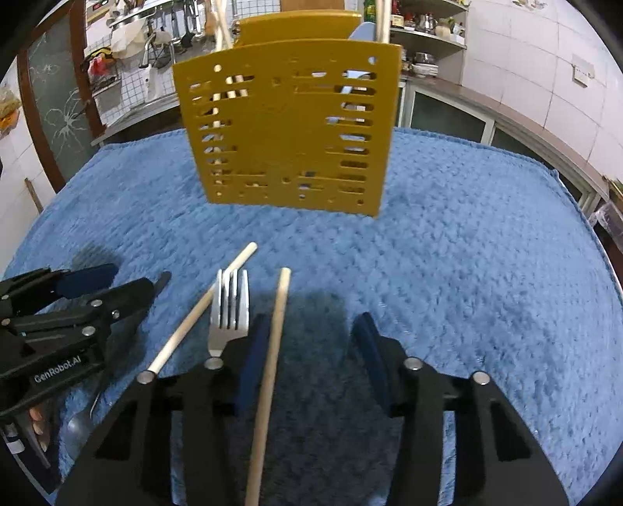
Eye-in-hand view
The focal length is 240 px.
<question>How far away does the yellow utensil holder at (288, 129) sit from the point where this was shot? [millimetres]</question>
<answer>141 millimetres</answer>
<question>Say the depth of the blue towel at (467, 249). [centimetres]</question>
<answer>16.0 centimetres</answer>
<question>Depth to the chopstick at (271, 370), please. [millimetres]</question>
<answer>107 millimetres</answer>
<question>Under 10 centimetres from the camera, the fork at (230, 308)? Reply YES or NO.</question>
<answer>NO</answer>
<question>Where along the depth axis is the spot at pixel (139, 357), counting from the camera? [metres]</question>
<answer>0.110 metres</answer>
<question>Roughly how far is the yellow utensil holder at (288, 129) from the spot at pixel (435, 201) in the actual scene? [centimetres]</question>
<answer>14.5 centimetres</answer>
